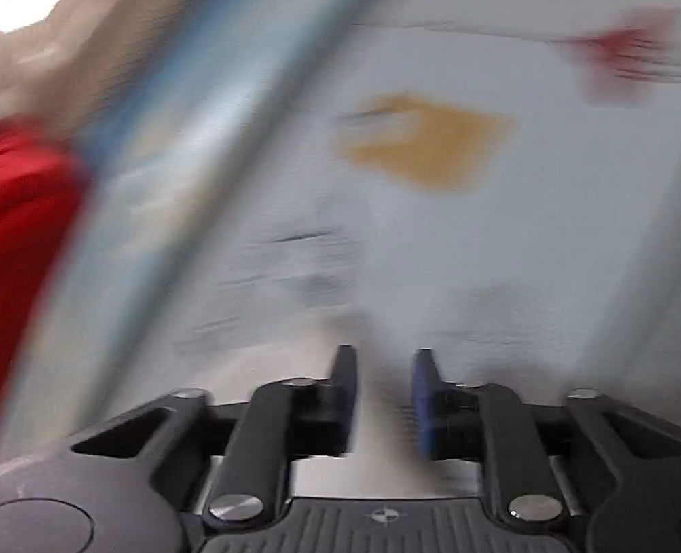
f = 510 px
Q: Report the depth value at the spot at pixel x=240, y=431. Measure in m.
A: 0.081 m.
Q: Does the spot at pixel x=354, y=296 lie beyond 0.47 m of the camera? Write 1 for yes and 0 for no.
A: 0
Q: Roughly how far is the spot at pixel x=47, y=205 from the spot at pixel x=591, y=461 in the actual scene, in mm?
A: 710 mm.
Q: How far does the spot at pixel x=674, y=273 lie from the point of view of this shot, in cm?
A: 18.4 cm.
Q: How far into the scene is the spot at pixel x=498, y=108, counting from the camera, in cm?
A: 28.8 cm.
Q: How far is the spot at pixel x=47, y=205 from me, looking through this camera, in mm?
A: 611 mm.
